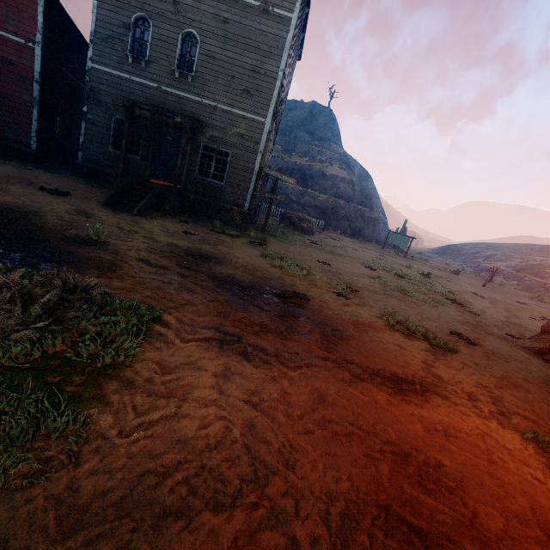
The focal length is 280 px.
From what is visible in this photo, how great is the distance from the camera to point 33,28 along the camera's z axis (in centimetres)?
1105

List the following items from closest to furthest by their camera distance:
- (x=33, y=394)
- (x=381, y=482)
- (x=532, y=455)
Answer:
(x=33, y=394), (x=381, y=482), (x=532, y=455)

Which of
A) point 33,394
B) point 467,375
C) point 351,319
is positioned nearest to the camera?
point 33,394

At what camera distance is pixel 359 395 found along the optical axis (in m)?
3.42

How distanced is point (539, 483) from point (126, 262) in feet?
21.7

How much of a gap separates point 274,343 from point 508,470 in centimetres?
296

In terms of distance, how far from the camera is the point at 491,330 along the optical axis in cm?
901

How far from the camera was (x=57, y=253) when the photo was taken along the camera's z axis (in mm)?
4762

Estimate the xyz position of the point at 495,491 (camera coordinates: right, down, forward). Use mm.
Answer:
(2112, 2071, 2635)

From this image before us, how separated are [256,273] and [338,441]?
5073mm

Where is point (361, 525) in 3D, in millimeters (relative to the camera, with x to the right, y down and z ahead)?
(616, 1788, 1963)

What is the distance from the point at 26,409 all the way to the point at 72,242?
4404 millimetres

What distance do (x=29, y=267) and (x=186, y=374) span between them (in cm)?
309

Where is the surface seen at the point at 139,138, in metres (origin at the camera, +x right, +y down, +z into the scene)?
(-6.23, -6.26, 12.65)

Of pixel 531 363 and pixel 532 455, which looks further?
pixel 531 363

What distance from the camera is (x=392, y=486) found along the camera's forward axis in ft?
7.70

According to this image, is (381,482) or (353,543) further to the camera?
(381,482)

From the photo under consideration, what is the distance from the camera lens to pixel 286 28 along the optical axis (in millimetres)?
11359

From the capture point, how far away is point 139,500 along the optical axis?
5.66 ft

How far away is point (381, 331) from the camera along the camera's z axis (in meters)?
5.92

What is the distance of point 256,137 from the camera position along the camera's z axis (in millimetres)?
12438

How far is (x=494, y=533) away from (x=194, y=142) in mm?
14205
